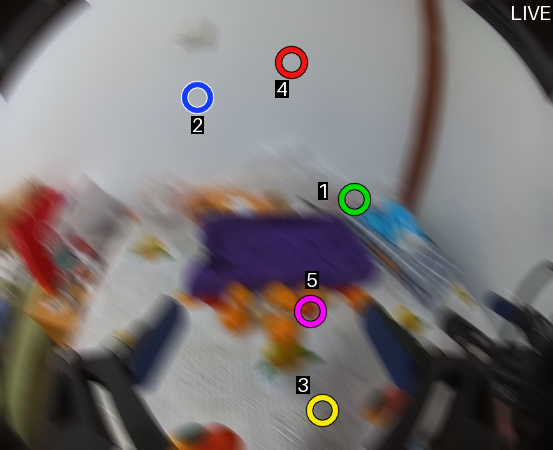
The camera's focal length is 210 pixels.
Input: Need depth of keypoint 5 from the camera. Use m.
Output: about 0.319 m
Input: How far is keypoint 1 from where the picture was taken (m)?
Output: about 0.642 m
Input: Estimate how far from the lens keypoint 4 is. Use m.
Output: about 0.445 m
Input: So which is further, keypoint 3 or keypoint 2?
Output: keypoint 2
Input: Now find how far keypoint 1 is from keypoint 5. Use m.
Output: about 0.452 m
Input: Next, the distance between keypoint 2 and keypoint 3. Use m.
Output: about 0.719 m
